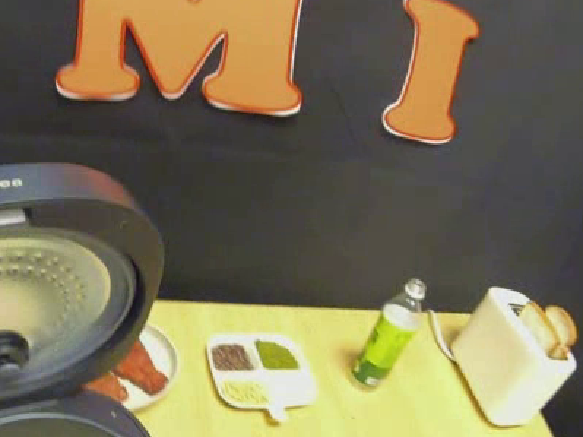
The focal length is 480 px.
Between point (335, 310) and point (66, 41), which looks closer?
point (66, 41)

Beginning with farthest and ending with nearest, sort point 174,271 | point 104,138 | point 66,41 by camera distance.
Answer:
point 174,271
point 104,138
point 66,41

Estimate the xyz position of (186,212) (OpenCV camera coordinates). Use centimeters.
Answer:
(-17.1, -1.1, 75.4)

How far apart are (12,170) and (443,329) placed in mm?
921

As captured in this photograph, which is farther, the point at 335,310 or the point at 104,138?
the point at 335,310

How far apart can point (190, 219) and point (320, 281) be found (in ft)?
0.91

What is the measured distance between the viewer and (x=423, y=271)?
0.93 m

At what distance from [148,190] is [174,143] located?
0.10 meters

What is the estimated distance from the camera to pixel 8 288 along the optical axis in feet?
0.89

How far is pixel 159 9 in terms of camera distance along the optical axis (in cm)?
60.0

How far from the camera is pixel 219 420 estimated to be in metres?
0.56

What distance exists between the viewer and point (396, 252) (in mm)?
883

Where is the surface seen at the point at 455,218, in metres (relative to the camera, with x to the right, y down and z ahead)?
(0.327, -0.014, 0.881)

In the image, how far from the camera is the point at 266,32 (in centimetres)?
65.6

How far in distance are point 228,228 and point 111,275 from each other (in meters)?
0.48

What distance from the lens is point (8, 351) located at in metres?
0.29

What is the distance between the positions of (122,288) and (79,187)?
12.1cm

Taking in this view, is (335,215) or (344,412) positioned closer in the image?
(344,412)

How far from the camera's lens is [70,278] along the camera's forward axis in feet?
0.96

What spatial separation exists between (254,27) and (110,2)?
0.21 m

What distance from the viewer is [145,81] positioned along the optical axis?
64.5cm

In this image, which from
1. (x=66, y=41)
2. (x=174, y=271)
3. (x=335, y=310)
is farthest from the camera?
(x=335, y=310)

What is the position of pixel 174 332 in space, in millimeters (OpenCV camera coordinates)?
(-182, 206, 708)
